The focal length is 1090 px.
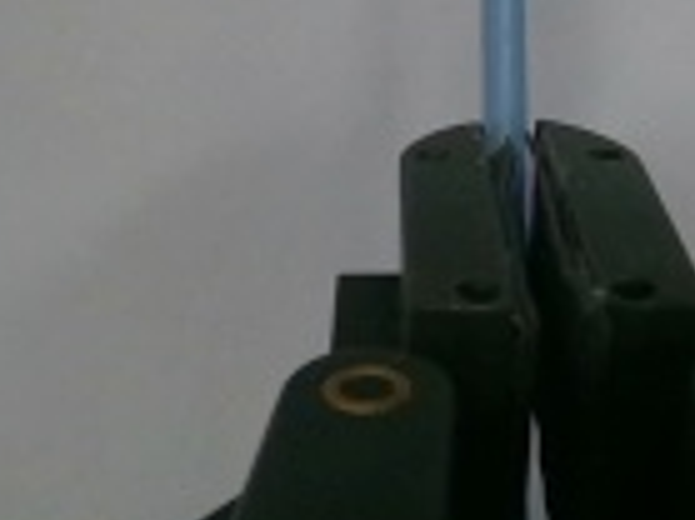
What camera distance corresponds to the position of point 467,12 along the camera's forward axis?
130mm

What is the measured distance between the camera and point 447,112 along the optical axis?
0.13 meters

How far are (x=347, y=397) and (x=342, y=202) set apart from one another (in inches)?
2.47

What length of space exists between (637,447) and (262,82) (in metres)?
0.07

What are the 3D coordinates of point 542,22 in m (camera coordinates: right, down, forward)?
(0.024, -0.029, 0.130)

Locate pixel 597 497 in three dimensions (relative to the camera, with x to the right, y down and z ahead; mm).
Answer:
(17, 16, 75)

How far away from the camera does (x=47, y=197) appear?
0.13m

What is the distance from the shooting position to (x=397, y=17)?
0.13 meters

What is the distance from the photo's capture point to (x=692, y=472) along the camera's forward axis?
0.221ft

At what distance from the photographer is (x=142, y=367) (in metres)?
0.13

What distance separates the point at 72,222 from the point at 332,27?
1.54 inches

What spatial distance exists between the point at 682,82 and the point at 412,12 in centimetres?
3.4

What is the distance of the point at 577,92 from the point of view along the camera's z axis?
12.8cm

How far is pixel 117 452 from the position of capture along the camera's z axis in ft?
0.42

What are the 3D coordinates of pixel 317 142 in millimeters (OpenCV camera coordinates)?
(-3, -14, 130)

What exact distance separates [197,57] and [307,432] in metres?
0.08

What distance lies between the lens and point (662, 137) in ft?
0.42
